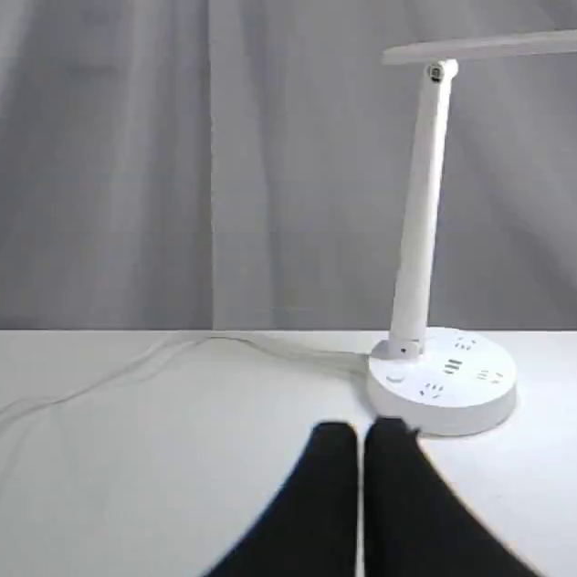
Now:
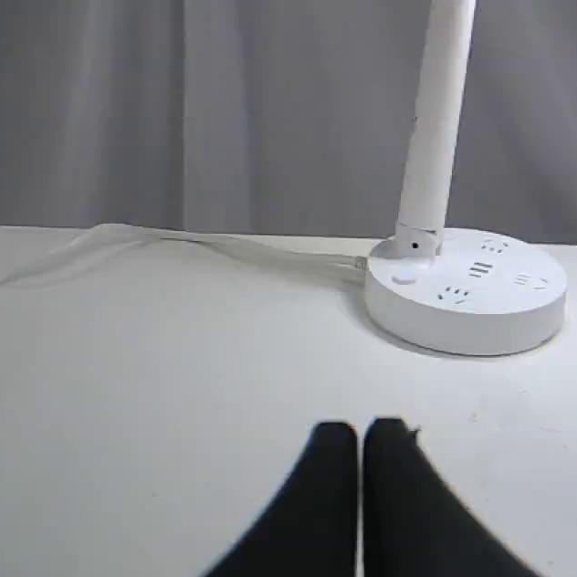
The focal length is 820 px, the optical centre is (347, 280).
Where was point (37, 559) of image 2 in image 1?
out of view
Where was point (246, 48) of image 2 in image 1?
[264, 131]
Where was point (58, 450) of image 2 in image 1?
[159, 522]
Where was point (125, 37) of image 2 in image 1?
[159, 126]
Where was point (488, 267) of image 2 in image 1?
[459, 363]
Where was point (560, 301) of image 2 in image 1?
[511, 392]
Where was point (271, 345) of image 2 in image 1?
[299, 432]
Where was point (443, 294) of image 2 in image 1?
[424, 390]
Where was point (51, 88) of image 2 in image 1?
[96, 170]
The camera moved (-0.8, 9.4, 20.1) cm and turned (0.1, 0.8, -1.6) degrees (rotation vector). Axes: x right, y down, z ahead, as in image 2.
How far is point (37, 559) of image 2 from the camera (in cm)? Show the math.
Same point in image 1: out of view, so can't triangulate
Depth: about 36.7 cm
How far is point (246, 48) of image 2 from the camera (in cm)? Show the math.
Same point in image 1: (264, 131)
Lens distortion: small
Without the rotation = (264, 131) rotated by (-0.1, -0.8, 1.6) degrees = (257, 130)
Disparity in y = 130 - 48 = 82 px
Pixels from centre = 130 - 280 = -150 px
Depth = (focal length * move down - pixels from centre * move ahead) / disparity = (820 * 9.4 - (-150) * 20.1) / 82 = (7708 - (-3015)) / 82 = 10723 / 82 = 130.8 cm
